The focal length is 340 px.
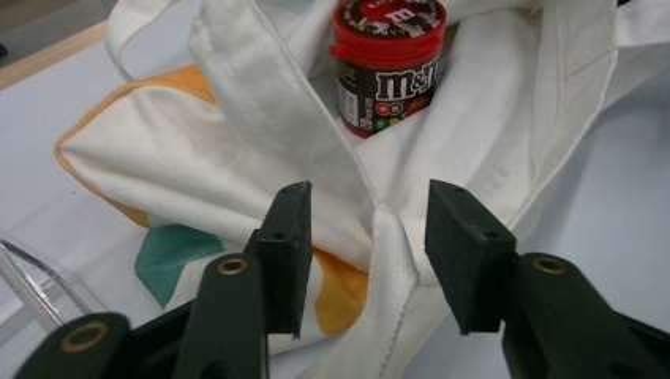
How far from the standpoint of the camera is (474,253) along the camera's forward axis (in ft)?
0.240

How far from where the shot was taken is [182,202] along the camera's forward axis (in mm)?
135

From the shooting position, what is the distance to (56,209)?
219mm

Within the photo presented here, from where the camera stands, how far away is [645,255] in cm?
16.8

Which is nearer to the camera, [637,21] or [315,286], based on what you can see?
[315,286]

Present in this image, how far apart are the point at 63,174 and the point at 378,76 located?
0.225 m

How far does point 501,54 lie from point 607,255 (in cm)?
13.5

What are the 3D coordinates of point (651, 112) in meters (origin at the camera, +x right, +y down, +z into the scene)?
(0.209, -0.050, 0.225)

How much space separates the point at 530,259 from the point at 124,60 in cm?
37.9

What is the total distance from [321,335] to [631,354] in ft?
0.371

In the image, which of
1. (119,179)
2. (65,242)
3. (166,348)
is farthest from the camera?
(65,242)

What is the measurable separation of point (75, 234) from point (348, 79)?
189mm

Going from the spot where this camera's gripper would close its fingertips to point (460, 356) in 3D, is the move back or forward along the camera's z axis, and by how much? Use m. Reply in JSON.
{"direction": "forward", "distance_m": 0.035}

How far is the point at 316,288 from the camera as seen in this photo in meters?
0.137

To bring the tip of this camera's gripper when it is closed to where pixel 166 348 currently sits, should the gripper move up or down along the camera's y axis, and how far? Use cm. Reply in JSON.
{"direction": "down", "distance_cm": 2.2}

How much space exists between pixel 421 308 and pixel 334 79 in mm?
171

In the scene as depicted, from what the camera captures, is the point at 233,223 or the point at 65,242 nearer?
the point at 233,223

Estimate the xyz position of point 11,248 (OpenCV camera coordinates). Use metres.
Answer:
(-0.193, 0.036, 0.203)

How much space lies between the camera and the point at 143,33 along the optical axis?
357 mm

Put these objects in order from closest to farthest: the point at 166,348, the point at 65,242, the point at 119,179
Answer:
the point at 166,348, the point at 119,179, the point at 65,242

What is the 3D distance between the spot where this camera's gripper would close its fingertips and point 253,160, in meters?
0.051

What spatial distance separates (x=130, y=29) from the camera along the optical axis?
215 mm

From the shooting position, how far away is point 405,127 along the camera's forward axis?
20.8 centimetres

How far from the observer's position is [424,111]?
0.212 m

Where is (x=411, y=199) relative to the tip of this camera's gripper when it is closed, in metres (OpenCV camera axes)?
(0.028, -0.002, 0.055)

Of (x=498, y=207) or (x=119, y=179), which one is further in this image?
(x=498, y=207)

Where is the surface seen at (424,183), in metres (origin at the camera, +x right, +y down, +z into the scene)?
(0.045, -0.003, 0.173)
